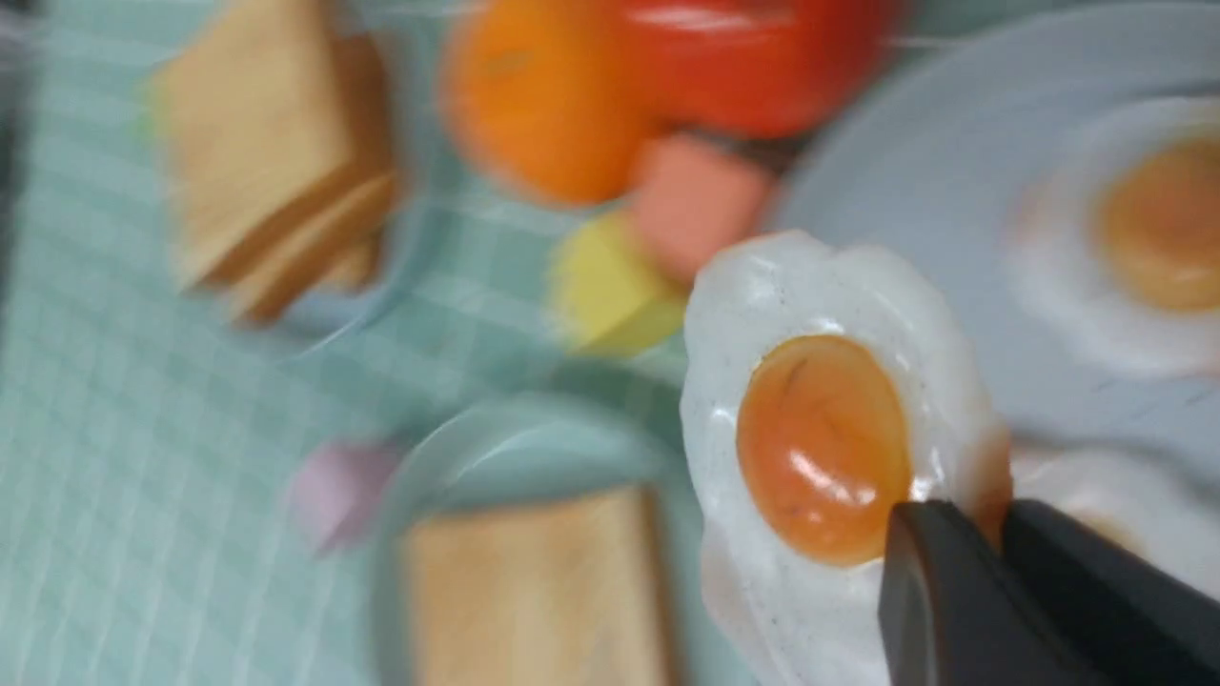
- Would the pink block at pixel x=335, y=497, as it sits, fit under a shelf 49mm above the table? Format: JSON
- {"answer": true}
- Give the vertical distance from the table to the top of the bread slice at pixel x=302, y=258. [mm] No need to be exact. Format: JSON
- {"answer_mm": 41}
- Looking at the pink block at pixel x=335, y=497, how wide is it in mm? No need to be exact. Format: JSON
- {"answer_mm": 39}
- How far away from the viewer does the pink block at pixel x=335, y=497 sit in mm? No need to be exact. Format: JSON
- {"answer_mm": 356}
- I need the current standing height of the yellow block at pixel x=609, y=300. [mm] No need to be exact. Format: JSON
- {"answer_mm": 40}
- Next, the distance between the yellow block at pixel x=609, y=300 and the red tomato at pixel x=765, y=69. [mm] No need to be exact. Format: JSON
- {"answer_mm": 87}
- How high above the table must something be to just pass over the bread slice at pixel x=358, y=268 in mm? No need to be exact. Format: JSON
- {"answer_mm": 23}
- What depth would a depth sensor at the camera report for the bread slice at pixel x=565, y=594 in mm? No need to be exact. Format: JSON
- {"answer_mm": 301}
